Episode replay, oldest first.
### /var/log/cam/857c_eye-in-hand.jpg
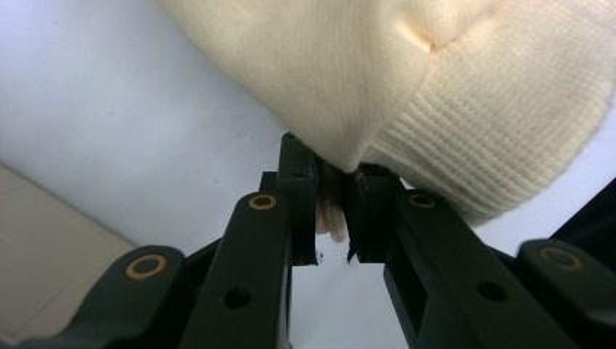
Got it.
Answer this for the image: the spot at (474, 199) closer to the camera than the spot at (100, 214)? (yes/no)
Yes.
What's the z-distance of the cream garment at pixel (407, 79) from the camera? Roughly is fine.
Approx. 7 centimetres.
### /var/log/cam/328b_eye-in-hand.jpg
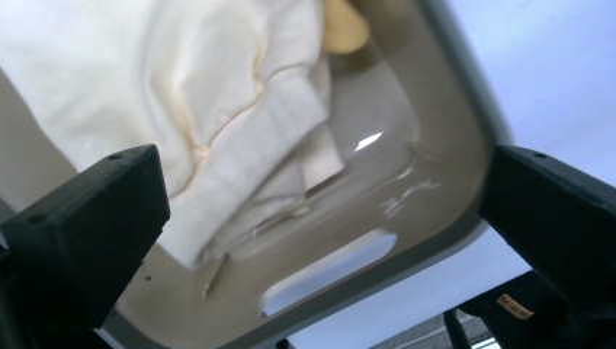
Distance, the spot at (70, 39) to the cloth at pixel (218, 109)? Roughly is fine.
Approx. 9 centimetres.
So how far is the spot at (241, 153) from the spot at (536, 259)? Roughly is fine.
Approx. 11 centimetres.
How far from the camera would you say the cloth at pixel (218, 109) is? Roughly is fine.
Approx. 14 centimetres.
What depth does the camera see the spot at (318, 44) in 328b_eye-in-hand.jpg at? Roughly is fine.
Approx. 14 centimetres.
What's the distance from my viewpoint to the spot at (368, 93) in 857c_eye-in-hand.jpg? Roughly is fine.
Approx. 8 centimetres.
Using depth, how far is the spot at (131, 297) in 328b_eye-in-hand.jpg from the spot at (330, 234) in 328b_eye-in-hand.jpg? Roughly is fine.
Approx. 12 centimetres.
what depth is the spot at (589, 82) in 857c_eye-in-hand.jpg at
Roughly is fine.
Approx. 8 centimetres.
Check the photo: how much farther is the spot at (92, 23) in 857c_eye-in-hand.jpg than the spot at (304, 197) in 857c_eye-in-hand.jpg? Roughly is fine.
Approx. 5 centimetres.
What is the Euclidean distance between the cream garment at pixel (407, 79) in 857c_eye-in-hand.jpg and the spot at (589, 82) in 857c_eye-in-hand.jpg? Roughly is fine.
Approx. 5 centimetres.
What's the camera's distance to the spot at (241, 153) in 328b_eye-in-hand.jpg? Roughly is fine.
Approx. 14 centimetres.
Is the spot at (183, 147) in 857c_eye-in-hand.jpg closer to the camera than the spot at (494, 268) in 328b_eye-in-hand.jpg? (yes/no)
Yes.
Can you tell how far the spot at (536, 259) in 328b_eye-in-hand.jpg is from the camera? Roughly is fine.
Approx. 7 centimetres.
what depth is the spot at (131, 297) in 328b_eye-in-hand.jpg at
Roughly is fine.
Approx. 17 centimetres.
